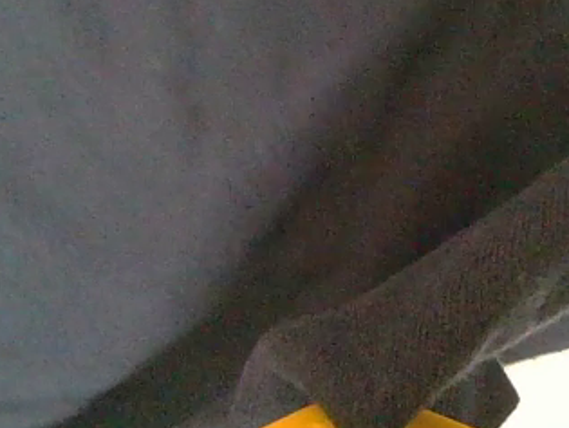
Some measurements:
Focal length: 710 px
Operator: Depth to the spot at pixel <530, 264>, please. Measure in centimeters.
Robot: 11.7 centimeters
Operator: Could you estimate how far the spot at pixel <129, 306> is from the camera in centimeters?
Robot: 24.7 centimeters
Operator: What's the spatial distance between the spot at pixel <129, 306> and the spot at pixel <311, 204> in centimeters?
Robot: 7.5 centimeters
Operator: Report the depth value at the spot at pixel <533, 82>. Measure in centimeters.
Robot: 18.6 centimeters
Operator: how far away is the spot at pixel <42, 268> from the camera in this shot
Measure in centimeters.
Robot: 25.9 centimeters
